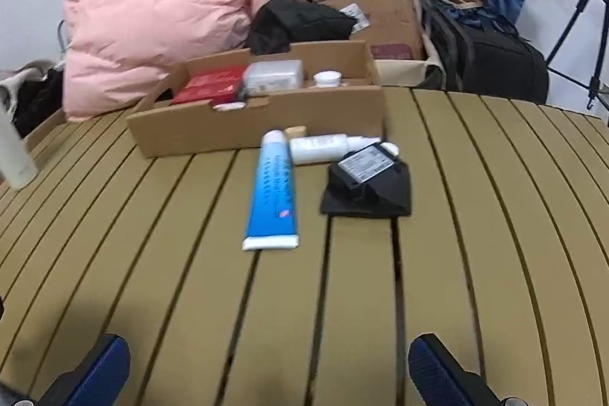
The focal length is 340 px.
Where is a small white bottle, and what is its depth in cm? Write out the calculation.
Position in the image: (322, 148)
Edges: (290, 152), (373, 143)
Size in the image = √((373 - 290)² + (152 - 143)²) = 83 px
Real size ≈ 8.6 cm
Distance = focal length × real size / size in the image = 340 × 8.6 / 83 = 35.2 cm
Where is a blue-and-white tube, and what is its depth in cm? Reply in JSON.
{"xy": [274, 191], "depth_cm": 29.9}
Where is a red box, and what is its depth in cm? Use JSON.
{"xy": [210, 83], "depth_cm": 46.2}
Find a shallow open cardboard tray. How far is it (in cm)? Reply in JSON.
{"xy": [260, 123], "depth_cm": 34.9}
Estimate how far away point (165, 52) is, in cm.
48.0
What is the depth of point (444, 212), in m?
0.270
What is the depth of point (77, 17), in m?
0.478
